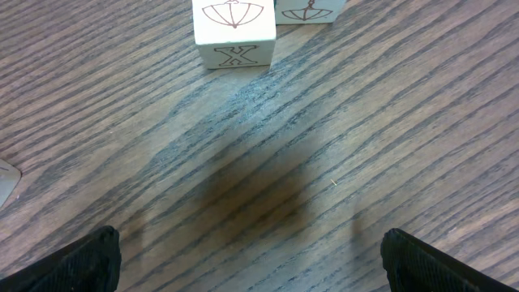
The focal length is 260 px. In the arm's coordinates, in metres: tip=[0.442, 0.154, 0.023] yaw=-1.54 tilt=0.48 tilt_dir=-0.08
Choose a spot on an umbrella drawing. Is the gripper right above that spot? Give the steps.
Umbrella drawing: at (233, 13)
Spot straight below the gripper: (253, 223)
Offset right in the image ≈ -0.008 m
Offset up in the image ≈ 0.082 m
Image right, in the arm's axes = (cos(yaw), sin(yaw)) = (cos(-1.54), sin(-1.54)) = (0.031, -1.000)
Image up, in the arm's axes = (-sin(yaw), cos(yaw)) = (1.000, 0.031)
Move = offset right × image right + offset up × image up = -0.008 × (0.031, -1.000) + 0.082 × (1.000, 0.031) = (0.082, 0.011) m
New position = tip + move = (0.442, 0.154) + (0.082, 0.011) = (0.524, 0.165) m
Length of the move = √(0.082² + 0.011²) = 0.083 m
Lined up (within 0.02 m)? 0.083 ≥ 0.02, so no
